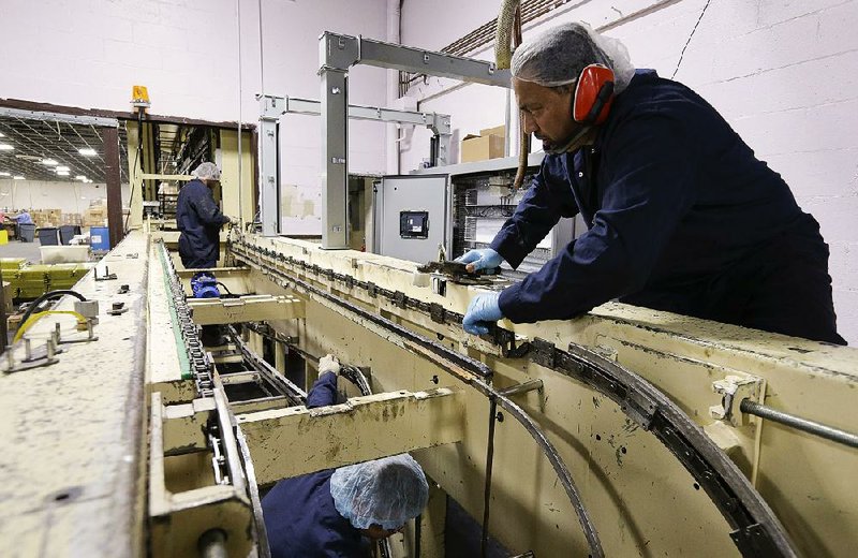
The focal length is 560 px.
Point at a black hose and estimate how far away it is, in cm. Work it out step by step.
Pixel: (47, 298)
Endpoints: (20, 319), (76, 291)
Size in pixels = sqrt((76 - 20)^2 + (319 - 291)^2) = 63 px
Real size ≈ 25.0 cm
Distance from the camera = focal length * real size / size in pixels = 560 * 25.0 / 63 = 222.2 cm
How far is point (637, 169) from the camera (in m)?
2.036
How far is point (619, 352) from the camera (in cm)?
210.9
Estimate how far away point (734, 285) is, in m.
2.373
